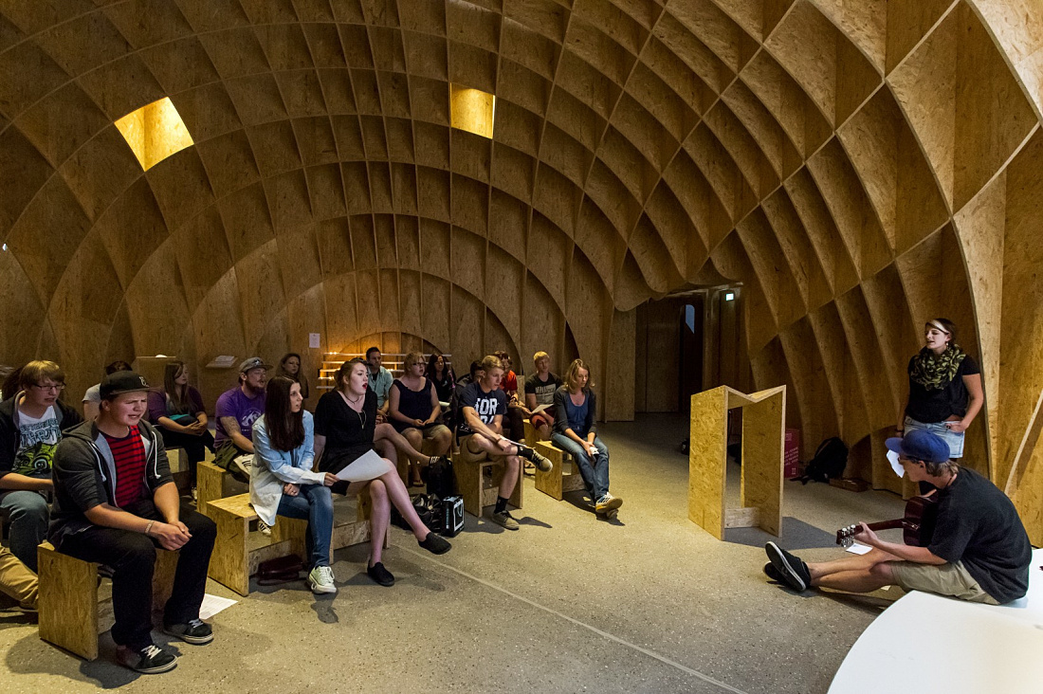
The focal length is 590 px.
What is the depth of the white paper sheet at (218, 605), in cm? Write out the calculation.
Edge pixels: (201, 603), (237, 603)
Physical span ~ 26.6 cm
Span in pixels = 237 - 201 = 36 px
Depth = focal length * physical span / span in pixels = 590 * 26.6 / 36 = 435.9 cm
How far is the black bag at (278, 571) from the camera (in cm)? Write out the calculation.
Edge pixels: (257, 575), (304, 565)
Physical span ~ 39.6 cm
Span in pixels = sqrt((304 - 257)**2 + (575 - 565)**2) = 48 px
Depth = focal length * physical span / span in pixels = 590 * 39.6 / 48 = 486.8 cm
